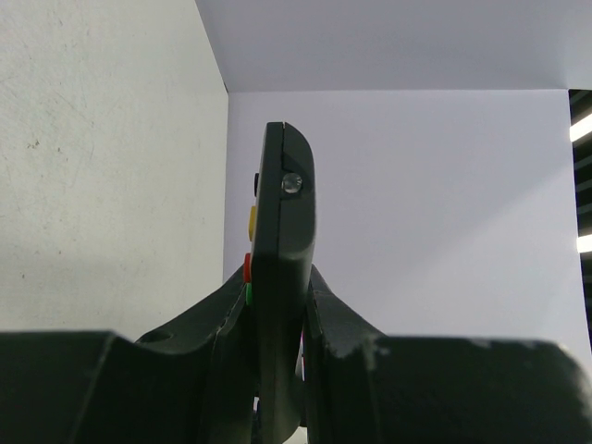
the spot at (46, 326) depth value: 26.3 cm
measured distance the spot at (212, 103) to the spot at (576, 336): 102.4 cm
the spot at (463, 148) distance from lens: 95.2 cm
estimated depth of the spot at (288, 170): 9.6 cm
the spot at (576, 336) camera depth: 87.9 cm
